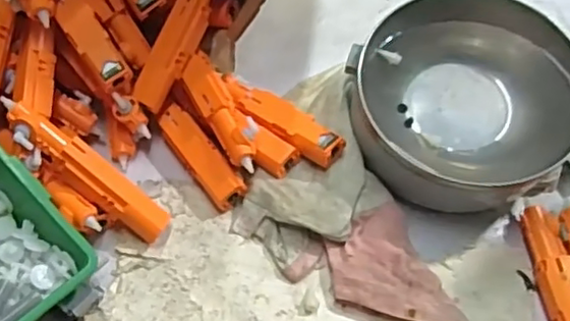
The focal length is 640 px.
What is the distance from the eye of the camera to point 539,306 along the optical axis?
425 mm

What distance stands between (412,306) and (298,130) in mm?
136

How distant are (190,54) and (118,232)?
0.132 m

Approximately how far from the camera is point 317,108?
47.2cm

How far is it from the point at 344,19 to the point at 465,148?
169 millimetres

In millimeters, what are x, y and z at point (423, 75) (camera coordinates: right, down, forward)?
(94, -57, 473)

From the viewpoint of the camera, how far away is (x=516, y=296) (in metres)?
0.429

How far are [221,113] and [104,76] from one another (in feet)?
0.267

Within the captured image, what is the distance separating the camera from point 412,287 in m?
0.410

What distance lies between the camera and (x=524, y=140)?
0.442 metres

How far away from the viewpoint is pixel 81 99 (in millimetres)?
449

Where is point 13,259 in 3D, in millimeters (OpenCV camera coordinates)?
(-169, 61, 376)

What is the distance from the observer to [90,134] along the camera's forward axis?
17.70 inches

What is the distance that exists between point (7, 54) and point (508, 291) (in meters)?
0.362

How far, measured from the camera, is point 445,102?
465mm

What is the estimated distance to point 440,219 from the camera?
45.2cm

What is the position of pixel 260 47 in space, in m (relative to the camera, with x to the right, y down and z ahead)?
(-0.022, -0.089, 0.525)

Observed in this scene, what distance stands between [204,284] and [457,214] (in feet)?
0.589
